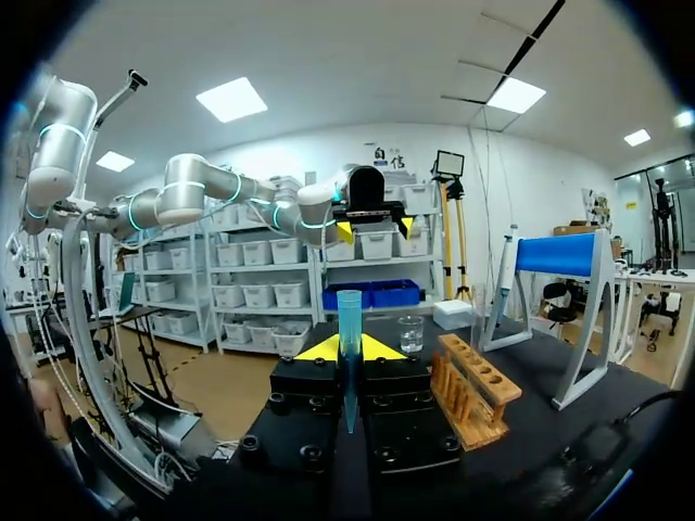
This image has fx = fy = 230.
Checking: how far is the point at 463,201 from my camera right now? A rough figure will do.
247 centimeters

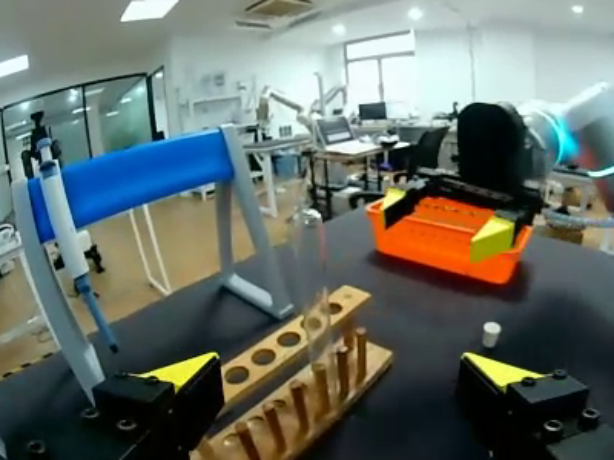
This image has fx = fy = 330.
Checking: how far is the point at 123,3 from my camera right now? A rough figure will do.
249 centimeters

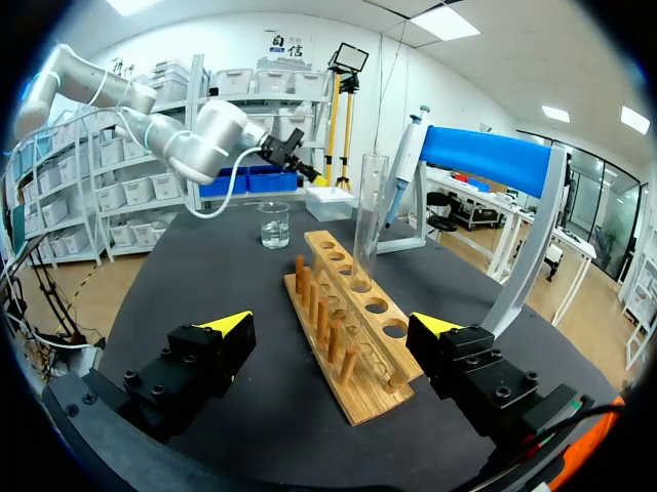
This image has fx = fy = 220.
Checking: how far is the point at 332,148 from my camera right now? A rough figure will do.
169 centimeters

